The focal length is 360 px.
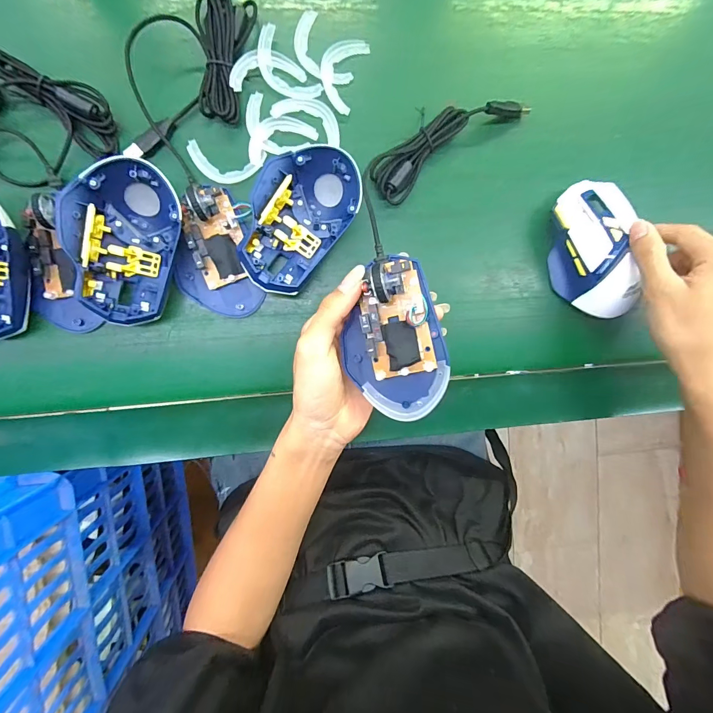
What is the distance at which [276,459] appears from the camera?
284 millimetres

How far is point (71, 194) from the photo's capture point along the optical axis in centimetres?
25.2

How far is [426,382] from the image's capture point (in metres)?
0.256

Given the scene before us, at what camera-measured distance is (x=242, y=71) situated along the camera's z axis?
0.294 m

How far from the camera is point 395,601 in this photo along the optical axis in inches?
12.67

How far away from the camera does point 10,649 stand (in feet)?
0.855

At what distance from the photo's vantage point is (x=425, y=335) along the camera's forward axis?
0.819 feet

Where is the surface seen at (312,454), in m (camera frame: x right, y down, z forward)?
(-0.034, 0.076, 0.279)

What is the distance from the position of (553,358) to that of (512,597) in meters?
0.239

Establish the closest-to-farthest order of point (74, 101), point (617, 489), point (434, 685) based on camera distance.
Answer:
point (434, 685) < point (74, 101) < point (617, 489)

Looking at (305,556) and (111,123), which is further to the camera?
(305,556)

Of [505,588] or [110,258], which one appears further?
[505,588]

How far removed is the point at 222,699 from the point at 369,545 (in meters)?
0.155

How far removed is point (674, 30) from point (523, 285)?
27.2 cm

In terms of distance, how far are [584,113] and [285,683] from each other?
54.8cm

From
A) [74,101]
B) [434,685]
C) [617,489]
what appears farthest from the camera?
[617,489]

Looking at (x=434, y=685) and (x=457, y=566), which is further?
(x=457, y=566)

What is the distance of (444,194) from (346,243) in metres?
0.101

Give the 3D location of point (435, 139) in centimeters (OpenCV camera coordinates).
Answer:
(6.8, -18.7, 31.0)

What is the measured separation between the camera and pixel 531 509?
1.160 meters

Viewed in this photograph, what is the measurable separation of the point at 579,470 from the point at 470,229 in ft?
3.790

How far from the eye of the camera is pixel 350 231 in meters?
0.320

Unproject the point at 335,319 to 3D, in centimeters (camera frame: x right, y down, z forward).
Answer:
(-1.4, -2.5, 24.9)
